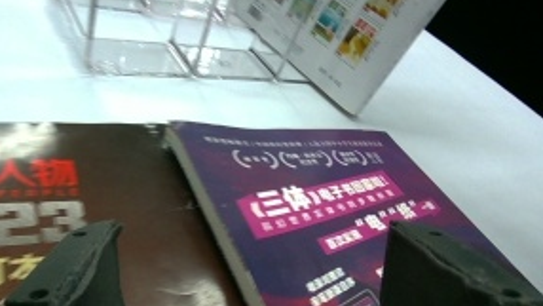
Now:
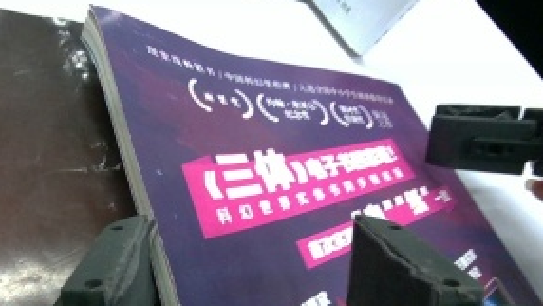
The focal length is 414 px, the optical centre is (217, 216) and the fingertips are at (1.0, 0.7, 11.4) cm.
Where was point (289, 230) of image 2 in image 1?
[311, 232]
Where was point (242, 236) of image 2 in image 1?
[279, 237]
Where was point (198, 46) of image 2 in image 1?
[236, 129]
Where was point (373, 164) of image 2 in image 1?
[369, 188]
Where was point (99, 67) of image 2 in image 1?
[178, 153]
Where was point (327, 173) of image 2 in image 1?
[335, 197]
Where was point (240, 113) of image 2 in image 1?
[269, 165]
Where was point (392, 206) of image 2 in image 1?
[386, 214]
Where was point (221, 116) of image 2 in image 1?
[256, 169]
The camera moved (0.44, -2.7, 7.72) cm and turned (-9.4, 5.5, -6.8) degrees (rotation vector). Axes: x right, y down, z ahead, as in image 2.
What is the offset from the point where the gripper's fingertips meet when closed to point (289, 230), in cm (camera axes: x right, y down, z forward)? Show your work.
Match in image 1: (311, 232)
Lens distortion: small
Corrected for the turn = (311, 232) rotated by (9.4, -5.5, 6.8) degrees = (272, 173)
Disparity in y = 173 - 230 = -57 px
Pixels from centre = 173 - 216 = -43 px
Depth = (focal length × move down - pixels from centre × move ahead) / disparity = (414 × (-2.7) - (-43) × 7.72) / (-57) = (-1117.8 - (-331.96)) / (-57) = -785.84 / (-57) = 13.8 cm
Right of the camera = (x - centre x) × depth / focal length = (289 - 217) × 13.8 / 414 = 2.4 cm
Down from the camera = (y - centre y) × depth / focal length = (230 - 216) × 13.8 / 414 = 0.5 cm
From the fingertips = (right, down, depth) - fingertips = (2.4, 0.5, 13.8) - (1.0, 0.7, 11.4) = (1.4, -0.2, 2.4) cm
Between the fingers? no
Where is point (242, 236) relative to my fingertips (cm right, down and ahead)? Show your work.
Match in image 1: (279, 237)
Lens distortion: small
Corrected for the turn = (279, 237) rotated by (9.4, -5.5, 6.8) degrees = (240, 174)
Disparity in y = 174 - 236 = -62 px
Pixels from centre = 174 - 216 = -42 px
Depth = (focal length × move down - pixels from centre × move ahead) / disparity = (414 × (-2.7) - (-42) × 7.72) / (-62) = (-1117.8 - (-324.24)) / (-62) = -793.56 / (-62) = 12.8 cm
Right of the camera = (x - centre x) × depth / focal length = (242 - 217) × 12.8 / 414 = 0.8 cm
Down from the camera = (y - centre y) × depth / focal length = (236 - 216) × 12.8 / 414 = 0.6 cm
From the fingertips = (right, down, depth) - fingertips = (0.8, 0.6, 12.8) - (1.0, 0.7, 11.4) = (-0.2, -0.1, 1.4) cm
Between the fingers? maybe
